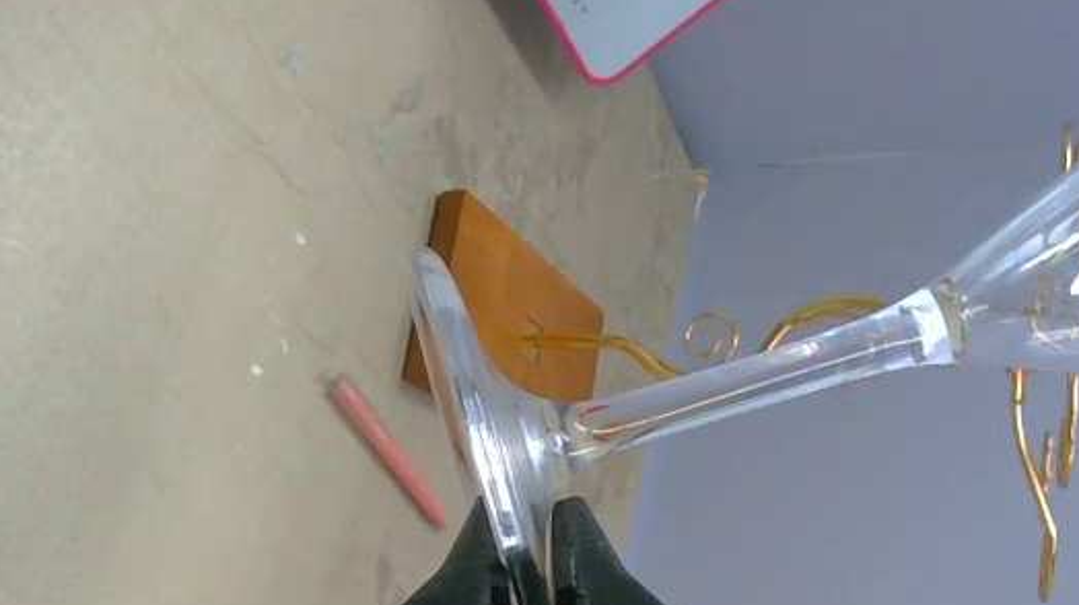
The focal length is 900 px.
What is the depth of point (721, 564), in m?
0.81
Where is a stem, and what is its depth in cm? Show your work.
Location: (894, 342)
Edge pixels: (564, 428), (945, 324)
Size in the image = √((945 − 564)² + (428 − 324)²) = 395 px
Actual size ≈ 6.5 cm
Distance = focal length × actual size ÷ size in the image = 900 × 6.5 ÷ 395 = 14.8 cm
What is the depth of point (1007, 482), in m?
0.73
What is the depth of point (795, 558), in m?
0.78
